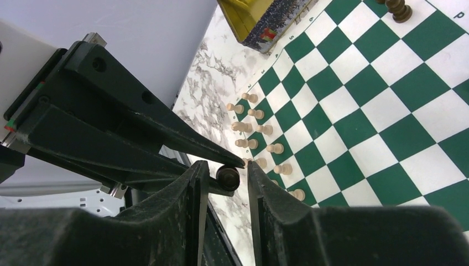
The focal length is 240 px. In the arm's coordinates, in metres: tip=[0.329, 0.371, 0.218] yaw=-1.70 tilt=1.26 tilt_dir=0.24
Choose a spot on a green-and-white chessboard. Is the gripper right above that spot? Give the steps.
Green-and-white chessboard: pixel (360, 88)
Where the gripper would land: (359, 175)
Gap right in the image ≈ 0.015 m
Gap up in the image ≈ 0.101 m
Image right, in the arm's axes = (cos(yaw), sin(yaw)) = (cos(-1.70), sin(-1.70)) = (-0.129, -0.992)
Image up, in the arm's axes = (-sin(yaw), cos(yaw)) = (0.992, -0.129)
Move = gap right · image right + gap up · image up = 0.015 · (-0.129, -0.992) + 0.101 · (0.992, -0.129) = (0.098, -0.028) m
Target = tip + move = (0.329, 0.371) + (0.098, -0.028) = (0.427, 0.343) m
Length of the move = √(0.098² + (-0.028)²) = 0.102 m
Lined up (within 0.02 m)? 0.102 ≥ 0.02, so no
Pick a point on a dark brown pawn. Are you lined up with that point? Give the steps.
Dark brown pawn: pixel (401, 19)
Where the gripper would land: (359, 175)
Gap right in the image ≈ 0.069 m
Gap up in the image ≈ 0.161 m
Image right, in the arm's axes = (cos(yaw), sin(yaw)) = (cos(-1.70), sin(-1.70)) = (-0.129, -0.992)
Image up, in the arm's axes = (-sin(yaw), cos(yaw)) = (0.992, -0.129)
Move = gap right · image right + gap up · image up = 0.069 · (-0.129, -0.992) + 0.161 · (0.992, -0.129) = (0.151, -0.089) m
Target = tip + move = (0.329, 0.371) + (0.151, -0.089) = (0.480, 0.282) m
Length of the move = √(0.151² + (-0.089)²) = 0.175 m
Lined up (within 0.02 m)? 0.175 ≥ 0.02, so no
